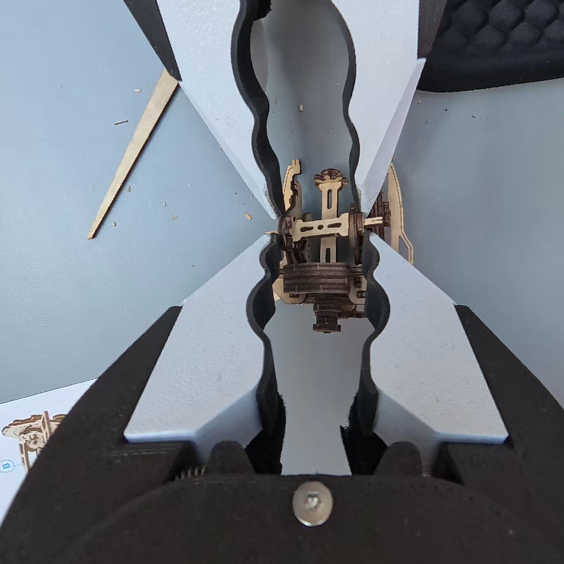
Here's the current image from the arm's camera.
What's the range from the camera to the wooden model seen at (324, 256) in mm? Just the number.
151
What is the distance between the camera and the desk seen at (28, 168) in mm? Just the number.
176
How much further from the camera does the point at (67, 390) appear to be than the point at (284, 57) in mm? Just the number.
34
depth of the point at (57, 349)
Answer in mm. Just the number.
200
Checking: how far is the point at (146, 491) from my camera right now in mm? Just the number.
60
